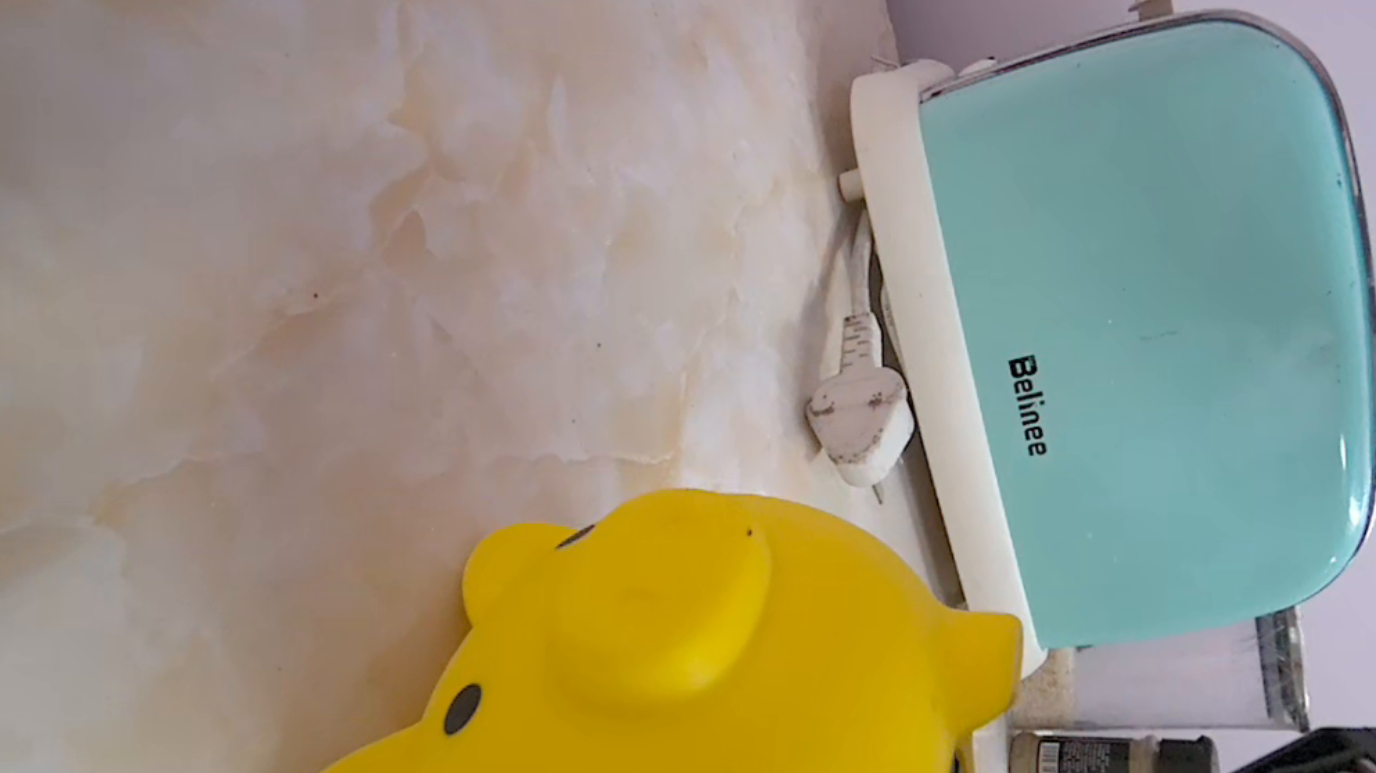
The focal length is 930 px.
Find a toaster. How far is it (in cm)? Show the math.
Position in the image: (1152, 320)
Endpoints: (1069, 45), (1210, 628)
Size in pixels = sqrt((1210 - 1069)^2 + (628 - 45)^2) = 600 px
Actual size ≈ 25.4 cm
Depth = focal length * actual size / size in pixels = 930 * 25.4 / 600 = 39.4 cm
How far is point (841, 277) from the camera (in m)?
0.401
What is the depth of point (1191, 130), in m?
0.368
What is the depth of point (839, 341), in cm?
38.6
